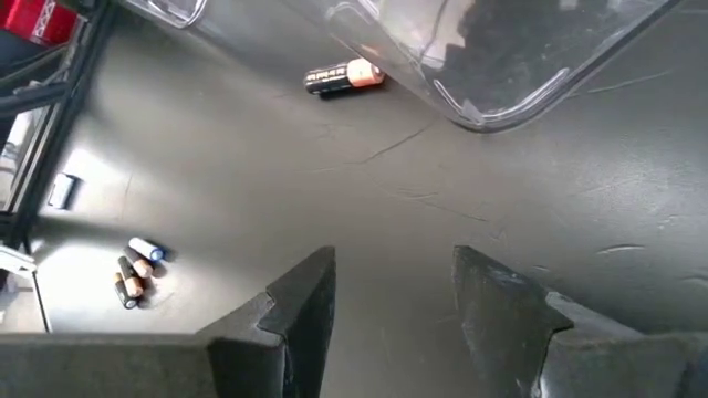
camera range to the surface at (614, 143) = 122 mm
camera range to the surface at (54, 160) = 531 mm
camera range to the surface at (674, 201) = 109 mm
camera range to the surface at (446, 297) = 144 mm
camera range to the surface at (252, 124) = 257 mm
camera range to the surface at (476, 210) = 146 mm
